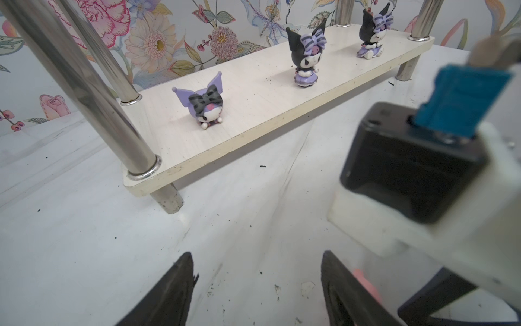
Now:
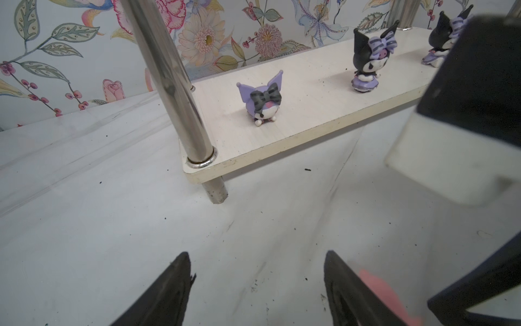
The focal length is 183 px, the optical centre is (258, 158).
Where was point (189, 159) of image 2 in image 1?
[129, 171]
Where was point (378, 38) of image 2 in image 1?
[309, 36]
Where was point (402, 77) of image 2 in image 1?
[340, 70]
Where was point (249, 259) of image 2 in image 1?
[205, 264]
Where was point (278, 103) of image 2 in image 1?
[219, 105]
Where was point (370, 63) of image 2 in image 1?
[305, 59]
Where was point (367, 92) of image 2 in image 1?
[309, 86]
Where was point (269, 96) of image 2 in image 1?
[208, 98]
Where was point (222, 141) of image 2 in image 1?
[167, 149]
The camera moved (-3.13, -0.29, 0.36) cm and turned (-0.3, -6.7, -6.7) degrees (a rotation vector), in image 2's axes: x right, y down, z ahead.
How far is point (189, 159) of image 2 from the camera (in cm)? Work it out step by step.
Same point in image 1: (129, 171)
Lens distortion: small
Without the rotation = (129, 171) rotated by (0.3, 6.7, 6.7) degrees = (158, 156)
Disparity in x = 158 - 189 = -31 px
Pixels from centre = 158 - 258 = -100 px
Depth = (focal length * move right - pixels from centre * move ahead) / disparity = (183 * (-3.13) - (-100) * 0.36) / (-31) = (-572.79 - (-36)) / (-31) = -536.79 / (-31) = 17.3 cm
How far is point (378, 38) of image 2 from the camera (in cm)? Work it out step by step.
Same point in image 1: (309, 36)
Lens distortion: small, but non-square pixels can throw off triangulation
Depth: about 19.0 cm
